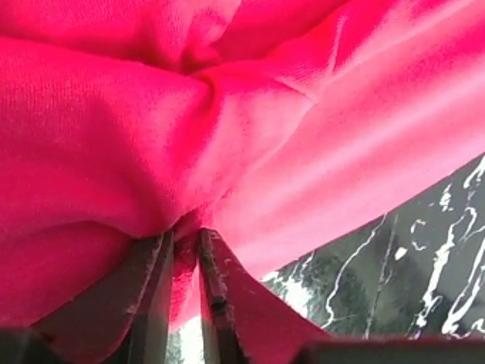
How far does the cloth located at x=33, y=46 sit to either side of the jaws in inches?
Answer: left: 1 inch
